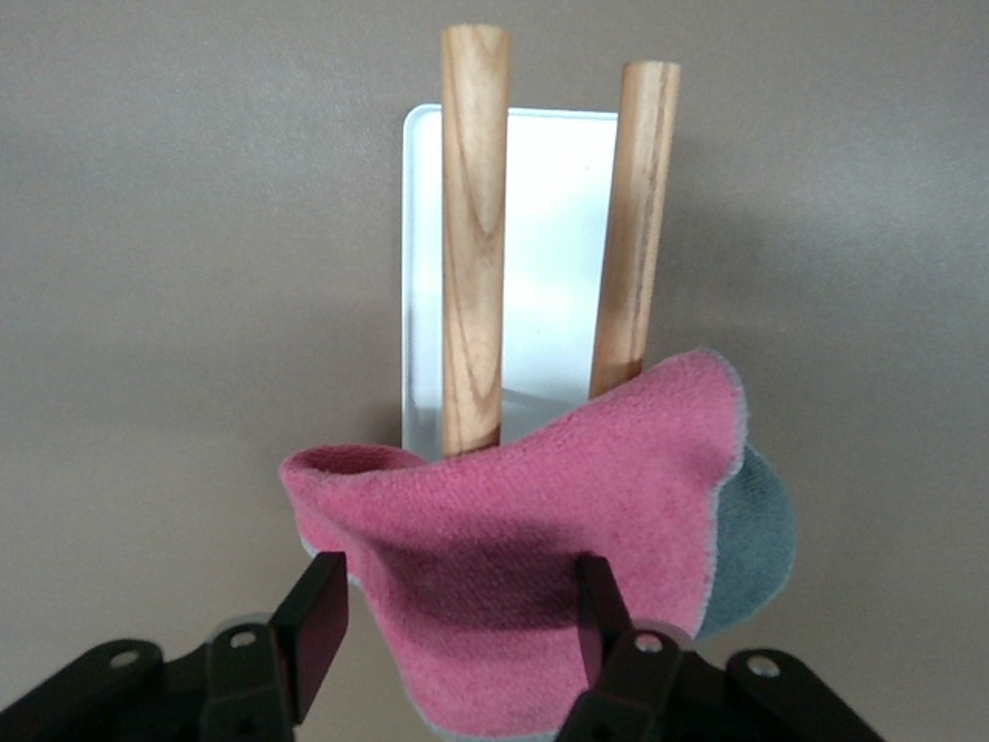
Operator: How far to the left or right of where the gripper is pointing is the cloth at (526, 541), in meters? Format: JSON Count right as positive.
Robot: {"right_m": 0.017}
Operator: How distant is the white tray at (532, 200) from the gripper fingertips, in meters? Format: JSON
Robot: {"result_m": 0.169}
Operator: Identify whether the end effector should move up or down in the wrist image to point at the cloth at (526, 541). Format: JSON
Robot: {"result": "up"}
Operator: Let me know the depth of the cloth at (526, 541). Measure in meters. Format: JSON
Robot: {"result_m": 0.148}
